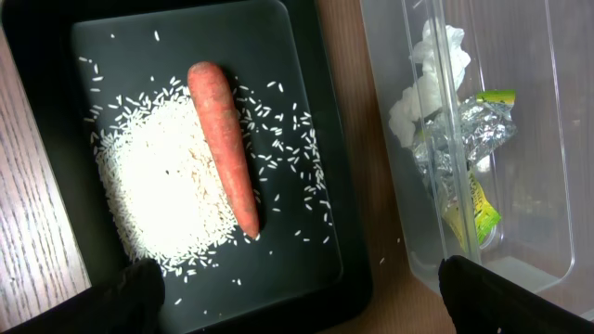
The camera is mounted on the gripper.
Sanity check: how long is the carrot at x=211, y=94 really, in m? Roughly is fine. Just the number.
0.14
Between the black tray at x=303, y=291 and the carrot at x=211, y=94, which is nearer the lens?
carrot
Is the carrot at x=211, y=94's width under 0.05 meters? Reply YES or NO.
YES
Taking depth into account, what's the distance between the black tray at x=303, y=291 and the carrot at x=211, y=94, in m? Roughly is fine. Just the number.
0.18
